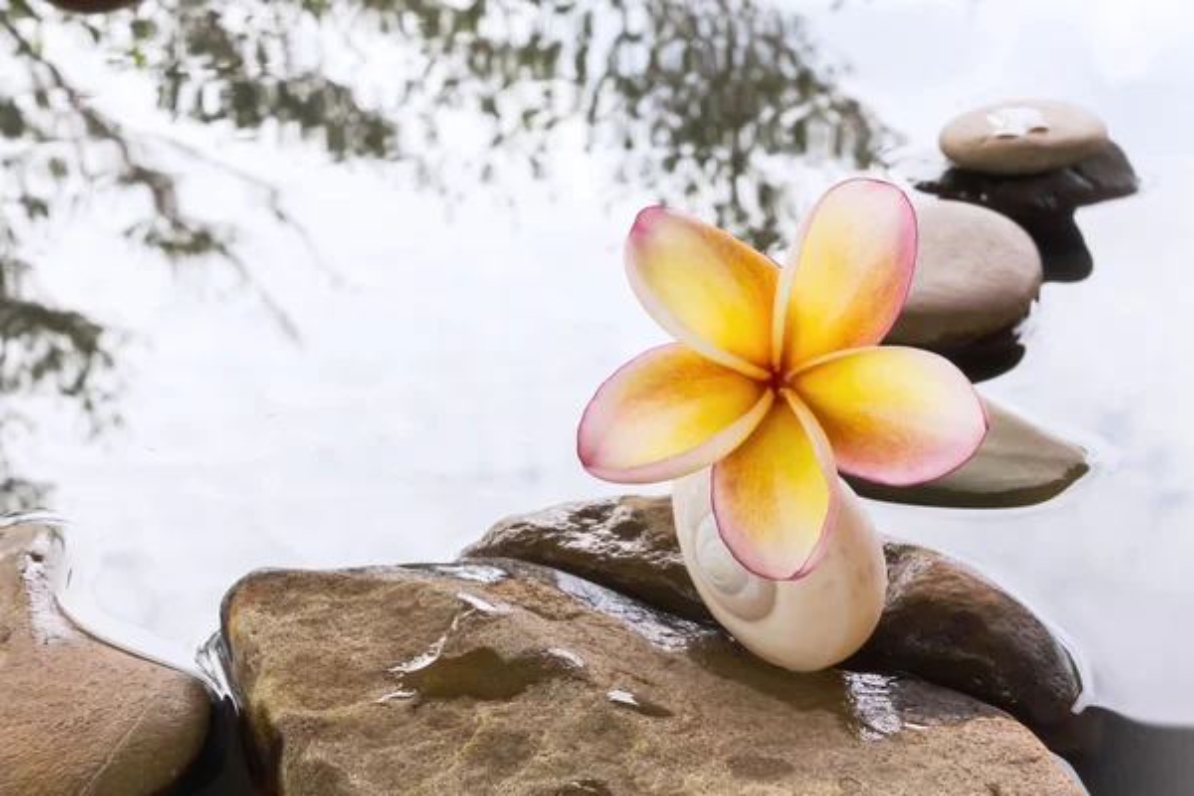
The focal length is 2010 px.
**Question:** Depth to the plumeria flower at (781, 375), please. (Unit: m) A rough figure will do.
**Answer:** 0.38 m

**Question:** I'd like the distance from the camera to the large brown rock at (910, 623). (Unit: m) A rough figure will do.
**Answer:** 0.42 m

**Question:** which is nearer, the spot at pixel (631, 574) or the flat round stone at (1023, 136)
**Answer:** the spot at pixel (631, 574)

**Question:** what depth is the white spiral shell at (787, 605) at
(Unit: m) A rough figure will do.
**Answer:** 0.39 m

